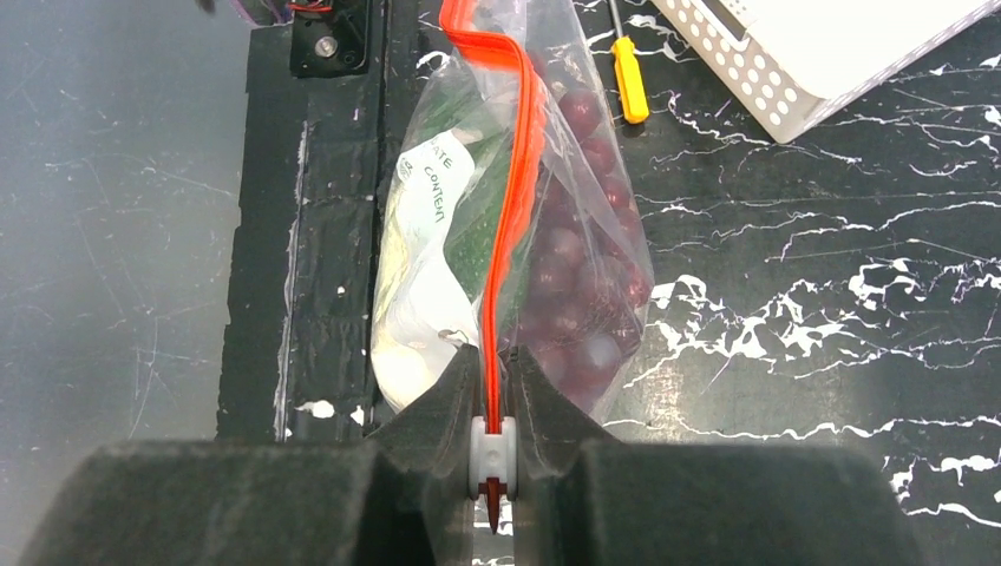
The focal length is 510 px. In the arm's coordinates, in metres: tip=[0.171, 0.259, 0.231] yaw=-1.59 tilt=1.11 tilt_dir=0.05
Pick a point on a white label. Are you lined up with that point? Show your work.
White label: pixel (436, 168)
Going straight down, the gripper lands at: (494, 353)
Error right in the picture ≈ -0.024 m
Error up in the picture ≈ 0.071 m
Picture right, in the arm's axes = (cos(yaw), sin(yaw)) = (cos(-1.59), sin(-1.59)) = (-0.019, -1.000)
Picture up, in the arm's axes = (-sin(yaw), cos(yaw)) = (1.000, -0.019)
Move = error right × picture right + error up × picture up = -0.024 × (-0.019, -1.000) + 0.071 × (1.000, -0.019) = (0.071, 0.023) m
New position = tip + move = (0.171, 0.259) + (0.071, 0.023) = (0.242, 0.282) m
Distance to move = √(0.071² + 0.023²) = 0.075 m
Lined up (within 0.02 m)? 0.075 ≥ 0.02, so no
